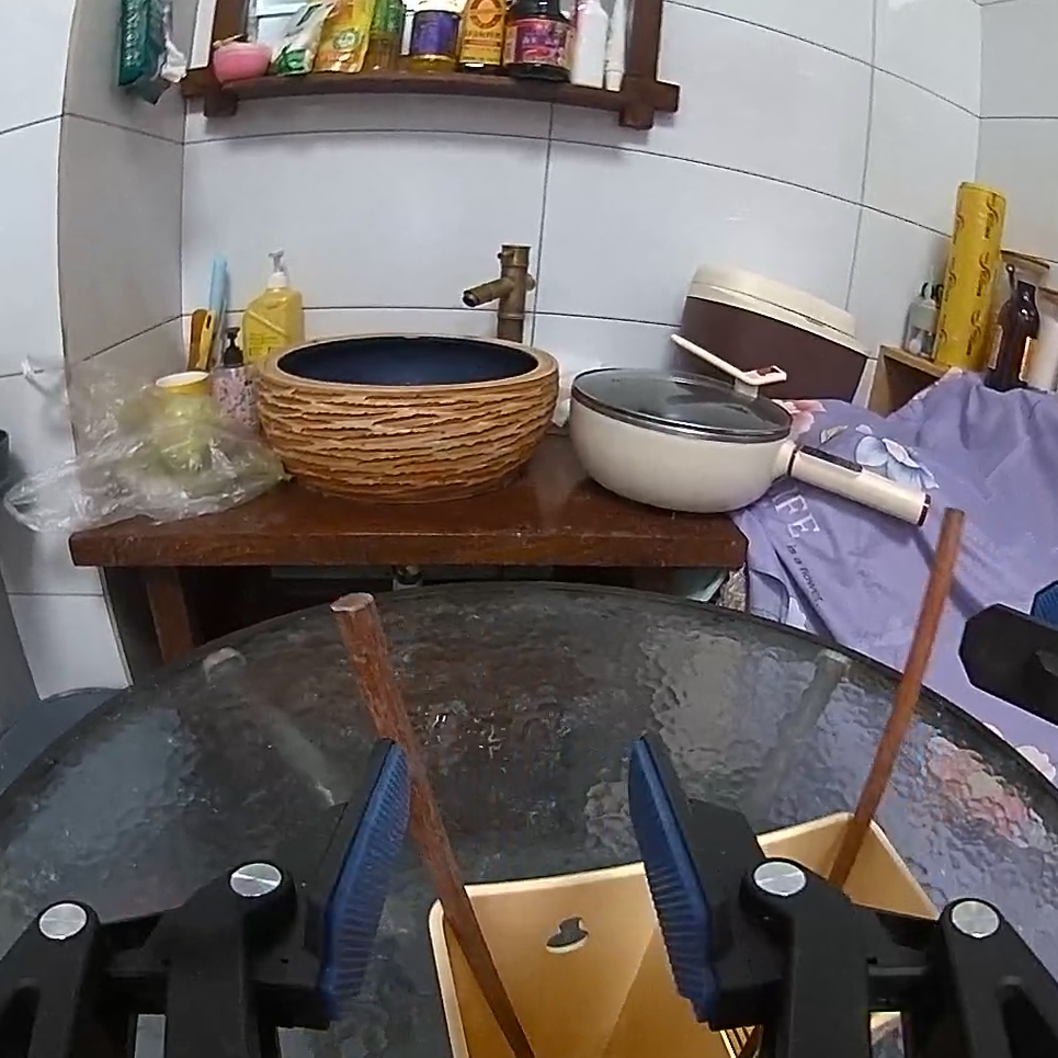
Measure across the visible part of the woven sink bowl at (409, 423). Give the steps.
Real size ≈ 34.9 cm
Opposite edges: (258, 419), (550, 419)
Apparent size = 550 − 258 = 292 px
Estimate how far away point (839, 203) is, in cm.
100.3
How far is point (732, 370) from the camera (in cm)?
78.8
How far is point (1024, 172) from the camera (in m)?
0.836
